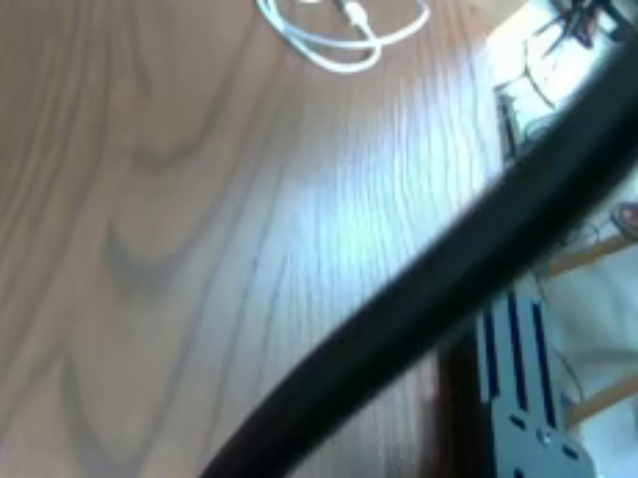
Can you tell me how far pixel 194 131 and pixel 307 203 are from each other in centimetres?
7.7

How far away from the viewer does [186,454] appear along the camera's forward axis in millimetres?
364

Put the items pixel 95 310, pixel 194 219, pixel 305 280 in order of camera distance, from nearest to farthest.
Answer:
pixel 95 310 → pixel 194 219 → pixel 305 280

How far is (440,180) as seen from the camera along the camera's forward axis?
622 mm

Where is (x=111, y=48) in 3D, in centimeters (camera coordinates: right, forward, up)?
(-11.2, 47.7, 10.4)

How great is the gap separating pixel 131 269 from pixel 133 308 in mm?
21

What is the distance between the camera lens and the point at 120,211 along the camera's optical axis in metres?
0.414

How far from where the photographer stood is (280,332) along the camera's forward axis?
0.441m

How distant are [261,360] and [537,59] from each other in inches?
115.30

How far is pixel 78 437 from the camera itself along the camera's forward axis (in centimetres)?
33.4

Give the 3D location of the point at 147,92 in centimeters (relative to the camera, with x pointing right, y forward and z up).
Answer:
(-9.2, 47.7, 7.9)

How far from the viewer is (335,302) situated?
0.480 meters

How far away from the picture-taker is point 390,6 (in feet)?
2.399

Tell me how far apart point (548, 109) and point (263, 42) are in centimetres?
251.7

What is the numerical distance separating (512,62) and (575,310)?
101.5 centimetres

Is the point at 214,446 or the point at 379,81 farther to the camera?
the point at 379,81

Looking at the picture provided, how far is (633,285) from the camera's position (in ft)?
8.553

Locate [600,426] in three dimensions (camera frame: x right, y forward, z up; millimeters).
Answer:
(598, 2162, -412)

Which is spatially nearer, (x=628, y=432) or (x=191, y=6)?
(x=191, y=6)

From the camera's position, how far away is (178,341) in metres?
0.394

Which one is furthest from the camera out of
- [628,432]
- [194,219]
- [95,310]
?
[628,432]

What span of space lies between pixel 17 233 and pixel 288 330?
14.5 centimetres

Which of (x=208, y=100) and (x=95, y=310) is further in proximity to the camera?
(x=208, y=100)
